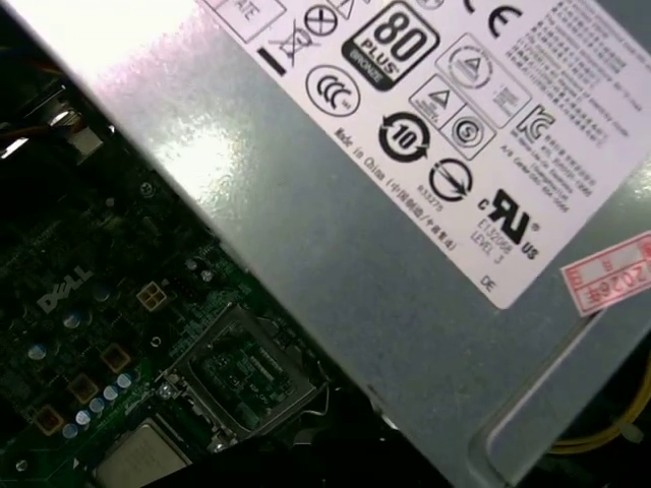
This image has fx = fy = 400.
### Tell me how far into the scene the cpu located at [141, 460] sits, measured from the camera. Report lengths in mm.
172 mm

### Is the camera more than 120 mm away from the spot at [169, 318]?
yes

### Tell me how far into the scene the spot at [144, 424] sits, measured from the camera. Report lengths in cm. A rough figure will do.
17 cm

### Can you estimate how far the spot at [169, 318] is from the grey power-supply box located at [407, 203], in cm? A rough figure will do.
16 cm

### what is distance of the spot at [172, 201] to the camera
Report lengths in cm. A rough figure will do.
19 cm

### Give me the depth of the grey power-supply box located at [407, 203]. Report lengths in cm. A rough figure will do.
5 cm

